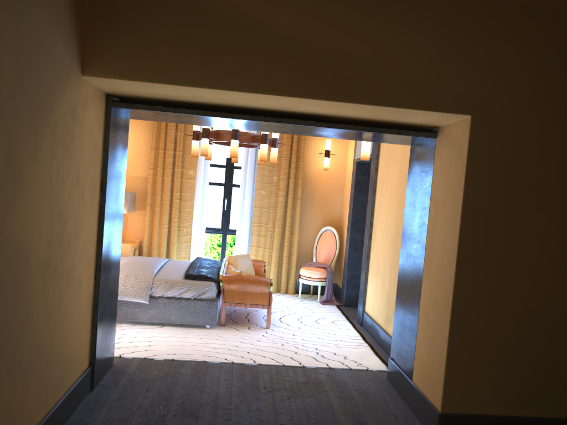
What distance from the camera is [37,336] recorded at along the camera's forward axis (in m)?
2.62

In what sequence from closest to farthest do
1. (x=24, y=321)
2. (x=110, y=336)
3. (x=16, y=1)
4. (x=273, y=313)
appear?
(x=16, y=1) → (x=24, y=321) → (x=110, y=336) → (x=273, y=313)

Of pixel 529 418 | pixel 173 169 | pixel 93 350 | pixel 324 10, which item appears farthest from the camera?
pixel 173 169

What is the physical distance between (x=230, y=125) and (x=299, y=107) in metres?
0.82

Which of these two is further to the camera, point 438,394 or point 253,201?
point 253,201

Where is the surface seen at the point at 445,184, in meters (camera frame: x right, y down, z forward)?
(1.17, -0.28, 3.55)

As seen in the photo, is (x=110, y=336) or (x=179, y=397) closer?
(x=179, y=397)

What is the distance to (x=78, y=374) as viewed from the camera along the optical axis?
3.41 metres

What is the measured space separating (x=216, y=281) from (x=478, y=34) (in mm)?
3702

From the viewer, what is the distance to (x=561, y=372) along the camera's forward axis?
3.39m

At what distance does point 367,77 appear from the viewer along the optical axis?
3149mm

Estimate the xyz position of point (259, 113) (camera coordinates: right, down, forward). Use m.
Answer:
(-0.18, -0.85, 3.83)

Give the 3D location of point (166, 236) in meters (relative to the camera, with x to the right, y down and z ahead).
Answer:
(-1.81, 0.21, 7.64)

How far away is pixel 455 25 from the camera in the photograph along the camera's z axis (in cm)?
318

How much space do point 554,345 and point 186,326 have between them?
3.70m

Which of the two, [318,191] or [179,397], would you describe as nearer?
[179,397]

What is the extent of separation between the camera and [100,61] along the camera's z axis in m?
3.00

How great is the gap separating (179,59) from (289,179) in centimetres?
480

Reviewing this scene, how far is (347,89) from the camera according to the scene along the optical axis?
10.3ft

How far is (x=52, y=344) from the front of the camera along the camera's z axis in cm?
286

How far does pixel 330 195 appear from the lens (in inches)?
316

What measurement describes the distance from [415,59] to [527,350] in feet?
6.89

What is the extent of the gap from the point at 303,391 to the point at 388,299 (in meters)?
1.74
